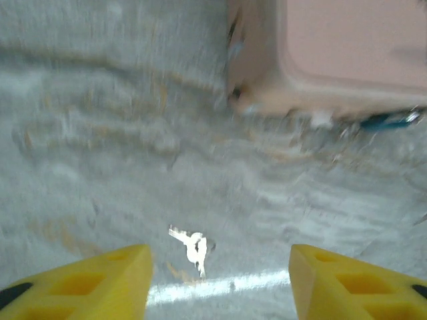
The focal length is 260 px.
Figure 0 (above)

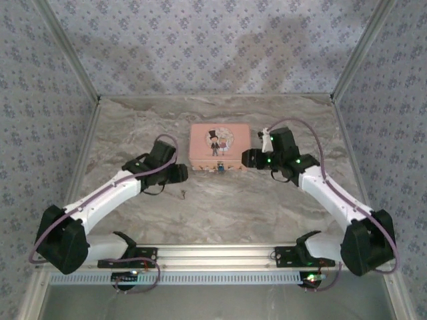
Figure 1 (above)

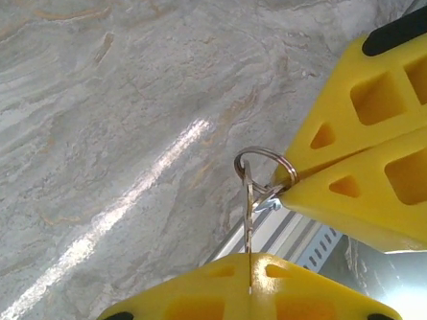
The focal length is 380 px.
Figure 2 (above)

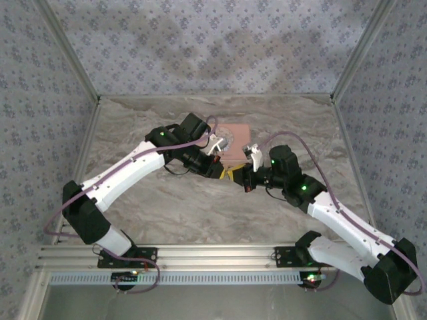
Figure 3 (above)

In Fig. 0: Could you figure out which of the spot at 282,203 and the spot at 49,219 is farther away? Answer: My answer is the spot at 282,203.
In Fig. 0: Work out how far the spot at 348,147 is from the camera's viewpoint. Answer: About 9.1 inches from the camera.
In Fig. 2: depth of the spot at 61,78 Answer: That's 10.4 inches.
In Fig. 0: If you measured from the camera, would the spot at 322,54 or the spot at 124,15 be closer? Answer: Going with the spot at 322,54.
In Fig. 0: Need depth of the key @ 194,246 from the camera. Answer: Its depth is about 7.6 inches.
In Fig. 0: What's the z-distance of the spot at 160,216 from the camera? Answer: Depth: 7.3 inches.
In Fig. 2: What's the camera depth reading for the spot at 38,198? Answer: Depth: 10.5 inches.
